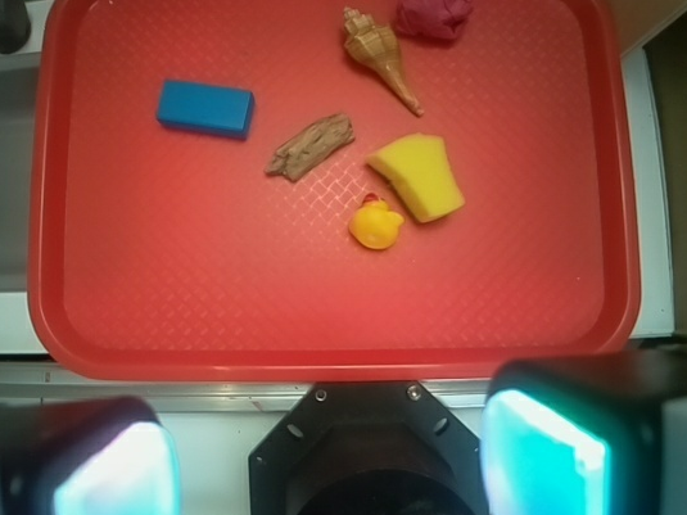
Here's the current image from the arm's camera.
camera range to the spot at (660,86): 310 mm.
distance from camera to the spot at (447,84): 303 mm.
depth reading for the spot at (284,317): 278 mm.
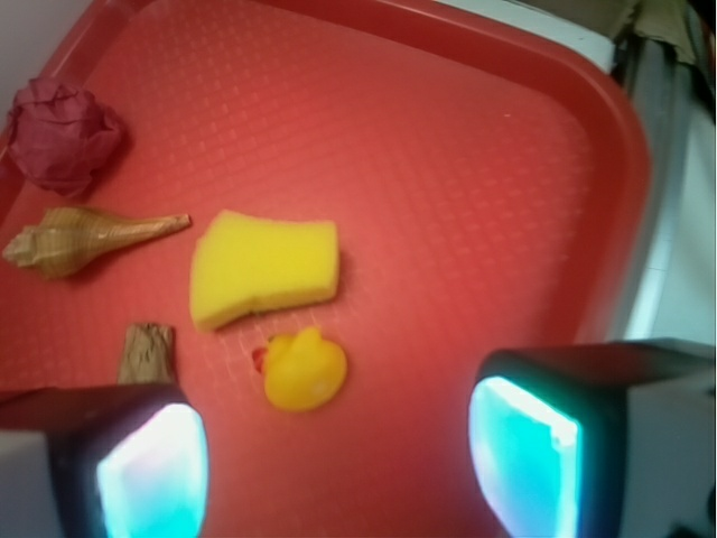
camera range to the spot at (248,350): 158 mm.
distance from camera to the spot at (243,40): 192 mm.
depth reading for the spot at (502,205): 163 mm.
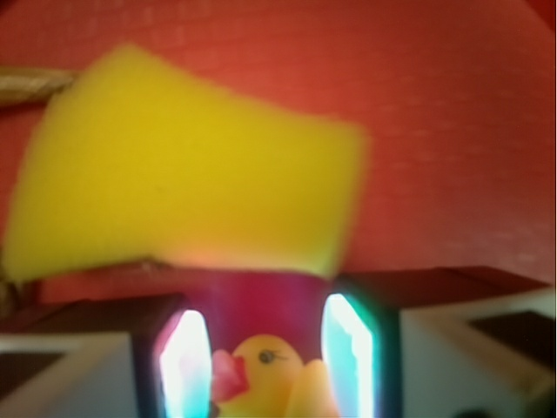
camera range to the spot at (120,17): 78 mm.
distance from camera to the spot at (328,50): 79 mm.
depth reading for the spot at (206,295): 71 mm.
